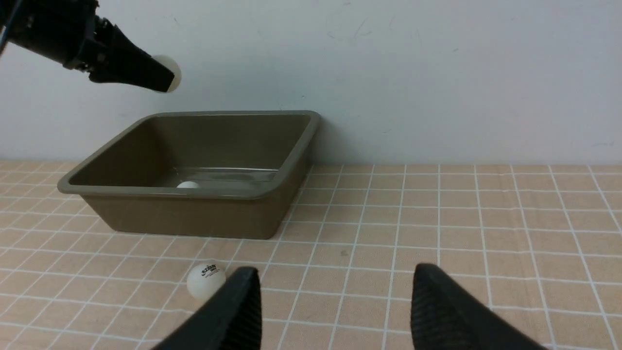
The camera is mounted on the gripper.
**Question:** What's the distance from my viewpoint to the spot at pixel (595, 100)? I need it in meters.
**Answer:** ~0.560 m.

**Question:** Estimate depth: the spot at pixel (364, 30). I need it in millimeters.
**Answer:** ~579 mm.

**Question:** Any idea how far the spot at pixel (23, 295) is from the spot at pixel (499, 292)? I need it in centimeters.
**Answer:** ~54.5 cm.

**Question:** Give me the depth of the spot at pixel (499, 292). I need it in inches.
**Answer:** ~17.2 in.

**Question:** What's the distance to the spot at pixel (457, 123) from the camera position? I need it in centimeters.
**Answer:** ~62.0 cm.

